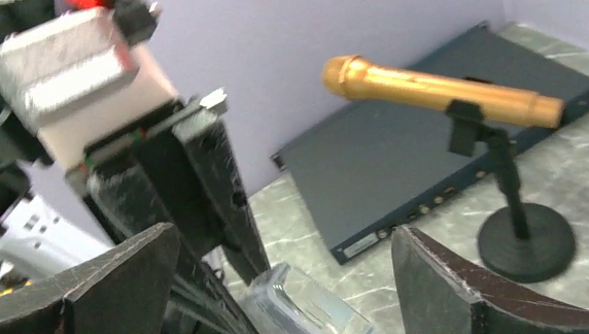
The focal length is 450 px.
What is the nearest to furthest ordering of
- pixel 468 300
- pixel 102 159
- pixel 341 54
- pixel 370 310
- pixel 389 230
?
pixel 468 300, pixel 102 159, pixel 370 310, pixel 389 230, pixel 341 54

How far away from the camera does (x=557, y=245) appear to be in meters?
0.505

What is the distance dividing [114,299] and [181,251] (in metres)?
0.103

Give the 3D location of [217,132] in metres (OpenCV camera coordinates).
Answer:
(-0.035, -0.016, 0.203)

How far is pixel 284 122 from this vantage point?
85.0 cm

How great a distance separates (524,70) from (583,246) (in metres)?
0.304

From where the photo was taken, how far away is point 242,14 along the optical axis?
0.728 meters

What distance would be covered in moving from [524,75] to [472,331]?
2.302 feet

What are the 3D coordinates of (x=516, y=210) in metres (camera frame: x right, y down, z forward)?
(0.249, 0.049, 0.495)

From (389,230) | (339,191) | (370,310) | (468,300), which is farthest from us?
(339,191)

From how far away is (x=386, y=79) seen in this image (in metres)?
0.450

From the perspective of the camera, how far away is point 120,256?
0.112 meters

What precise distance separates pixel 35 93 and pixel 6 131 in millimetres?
142

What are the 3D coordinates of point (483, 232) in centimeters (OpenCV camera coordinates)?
(24.1, 8.3, 56.3)

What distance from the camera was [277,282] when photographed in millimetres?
189

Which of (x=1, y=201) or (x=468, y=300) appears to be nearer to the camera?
(x=468, y=300)

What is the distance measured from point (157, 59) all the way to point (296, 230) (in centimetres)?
35.8

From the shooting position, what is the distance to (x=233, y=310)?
211 millimetres

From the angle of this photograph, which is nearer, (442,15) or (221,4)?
(221,4)

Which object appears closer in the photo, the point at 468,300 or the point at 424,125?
the point at 468,300

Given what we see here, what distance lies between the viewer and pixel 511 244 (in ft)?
1.739

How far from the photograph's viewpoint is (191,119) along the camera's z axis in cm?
20.4

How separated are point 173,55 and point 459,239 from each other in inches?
20.39
